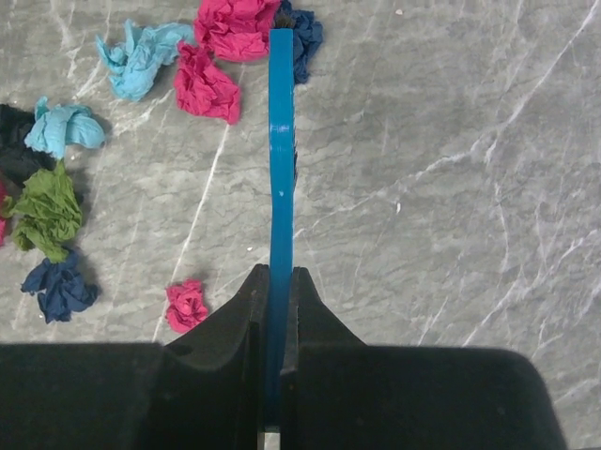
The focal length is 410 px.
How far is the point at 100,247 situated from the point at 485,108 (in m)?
0.33

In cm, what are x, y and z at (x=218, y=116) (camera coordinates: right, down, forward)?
(-6.0, -7.9, 29.7)

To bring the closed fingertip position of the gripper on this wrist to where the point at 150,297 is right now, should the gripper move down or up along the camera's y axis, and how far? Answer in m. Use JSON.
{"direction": "down", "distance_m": 0.041}

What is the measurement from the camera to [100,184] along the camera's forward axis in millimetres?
306

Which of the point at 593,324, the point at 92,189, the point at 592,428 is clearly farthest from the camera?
the point at 592,428

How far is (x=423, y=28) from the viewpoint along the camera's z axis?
0.32 m

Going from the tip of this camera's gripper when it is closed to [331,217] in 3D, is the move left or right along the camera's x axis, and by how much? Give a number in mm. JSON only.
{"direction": "right", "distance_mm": 32}

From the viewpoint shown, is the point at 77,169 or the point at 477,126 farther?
the point at 477,126

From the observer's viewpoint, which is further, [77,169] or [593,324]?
[593,324]

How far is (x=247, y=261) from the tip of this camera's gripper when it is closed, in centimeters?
19.1

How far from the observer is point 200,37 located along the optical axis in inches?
10.80

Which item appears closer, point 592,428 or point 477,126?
point 477,126

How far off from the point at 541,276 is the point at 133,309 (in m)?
0.37

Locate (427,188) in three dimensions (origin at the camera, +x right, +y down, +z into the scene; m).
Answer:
(0.108, -0.031, 0.347)

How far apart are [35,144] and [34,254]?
96mm

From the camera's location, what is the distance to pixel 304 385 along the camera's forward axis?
0.104 feet

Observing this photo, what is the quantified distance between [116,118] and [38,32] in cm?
7.4

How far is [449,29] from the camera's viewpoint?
319mm

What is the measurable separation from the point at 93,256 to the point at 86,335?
0.07 meters

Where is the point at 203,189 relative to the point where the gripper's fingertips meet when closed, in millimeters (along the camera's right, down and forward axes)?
(-70, -45, 169)

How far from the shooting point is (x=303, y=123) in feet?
1.04

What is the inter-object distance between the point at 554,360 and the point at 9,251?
1.649ft

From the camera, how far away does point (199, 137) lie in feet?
1.01

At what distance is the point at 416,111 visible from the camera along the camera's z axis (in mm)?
330

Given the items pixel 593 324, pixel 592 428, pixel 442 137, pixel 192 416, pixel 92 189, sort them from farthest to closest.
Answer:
pixel 592 428
pixel 593 324
pixel 442 137
pixel 92 189
pixel 192 416

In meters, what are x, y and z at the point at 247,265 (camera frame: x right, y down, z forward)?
(-0.044, 0.034, 0.338)

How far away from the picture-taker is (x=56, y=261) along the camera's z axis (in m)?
0.30
